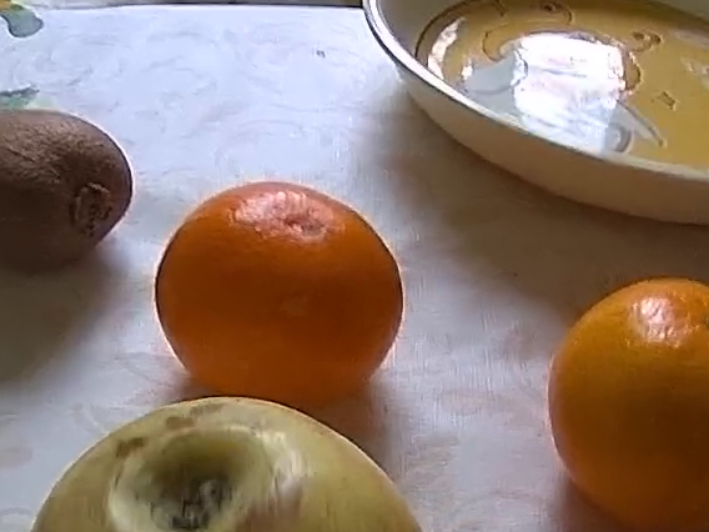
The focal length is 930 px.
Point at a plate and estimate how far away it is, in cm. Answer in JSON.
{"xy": [627, 73], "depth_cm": 31.8}
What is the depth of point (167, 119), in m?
0.318
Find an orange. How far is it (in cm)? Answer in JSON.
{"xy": [280, 292], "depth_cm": 20.2}
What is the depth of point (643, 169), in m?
0.230
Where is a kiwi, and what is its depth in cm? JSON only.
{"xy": [30, 185], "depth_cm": 24.2}
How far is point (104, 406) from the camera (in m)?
0.233
